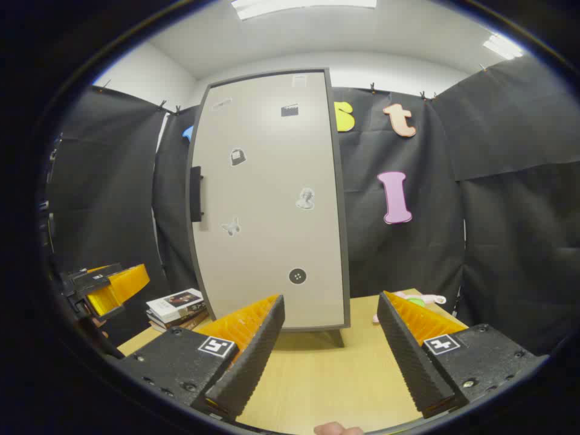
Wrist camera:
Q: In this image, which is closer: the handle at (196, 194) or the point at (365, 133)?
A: handle at (196, 194)
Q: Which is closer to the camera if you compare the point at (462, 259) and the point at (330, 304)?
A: point at (330, 304)
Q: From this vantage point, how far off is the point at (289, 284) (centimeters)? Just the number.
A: 43.2
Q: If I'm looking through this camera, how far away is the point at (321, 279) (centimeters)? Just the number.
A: 42.0
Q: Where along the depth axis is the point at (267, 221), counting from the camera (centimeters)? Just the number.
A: 43.7
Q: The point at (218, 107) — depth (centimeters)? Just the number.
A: 46.3
